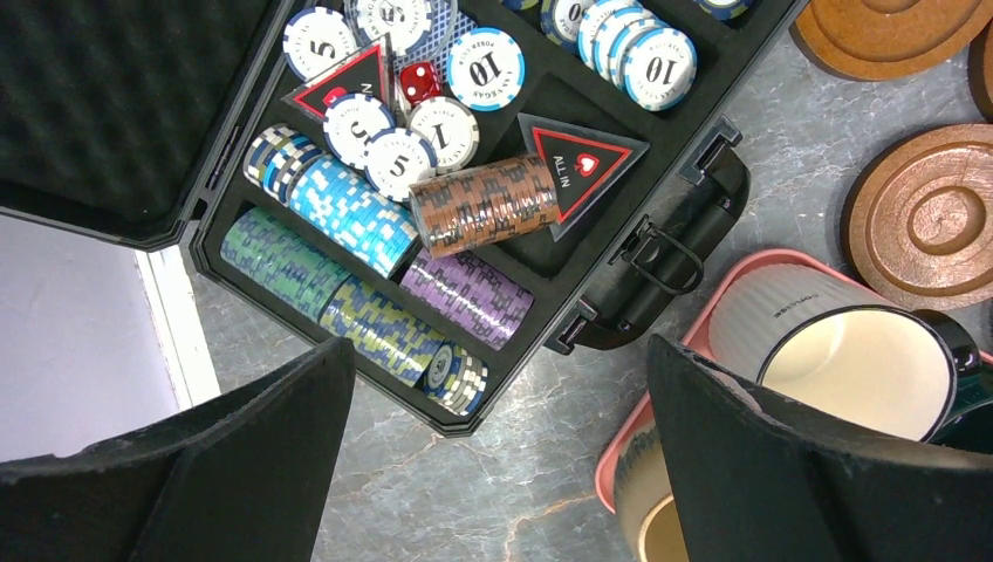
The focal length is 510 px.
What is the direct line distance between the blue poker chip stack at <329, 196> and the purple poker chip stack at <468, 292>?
90 millimetres.
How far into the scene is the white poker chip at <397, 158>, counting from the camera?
269 millimetres.
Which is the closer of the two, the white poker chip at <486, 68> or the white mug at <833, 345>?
The white poker chip.
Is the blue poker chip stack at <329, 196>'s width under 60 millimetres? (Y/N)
Y.
